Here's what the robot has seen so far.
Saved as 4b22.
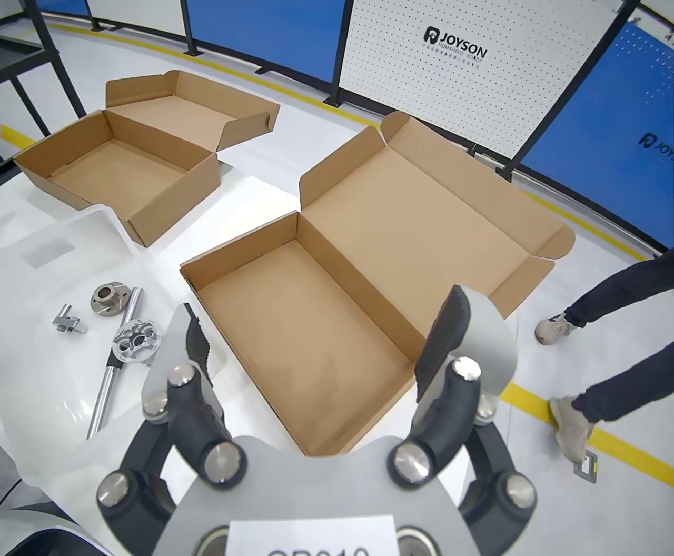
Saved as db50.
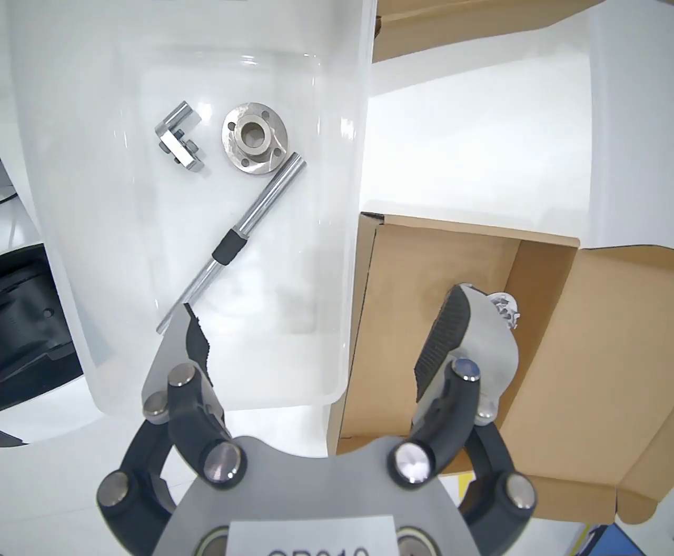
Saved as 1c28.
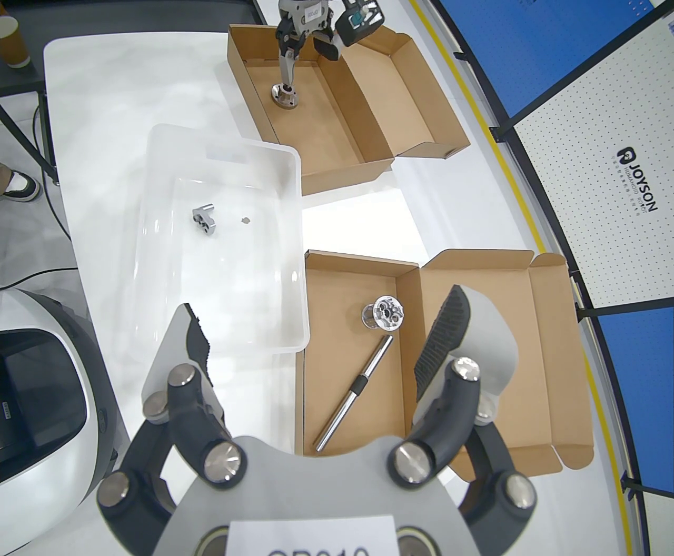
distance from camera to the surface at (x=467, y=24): 169.8 centimetres
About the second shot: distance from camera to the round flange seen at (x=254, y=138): 22.8 centimetres
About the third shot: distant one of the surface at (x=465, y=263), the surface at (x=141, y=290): the surface at (x=465, y=263)
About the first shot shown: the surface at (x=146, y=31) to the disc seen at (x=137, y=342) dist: 312.9 centimetres
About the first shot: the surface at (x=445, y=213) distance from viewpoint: 39.8 centimetres
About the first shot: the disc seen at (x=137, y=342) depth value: 33.4 centimetres
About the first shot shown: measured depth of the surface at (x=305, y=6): 161.2 centimetres
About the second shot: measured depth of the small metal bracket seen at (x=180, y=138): 21.4 centimetres
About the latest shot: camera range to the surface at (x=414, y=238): 54.1 centimetres
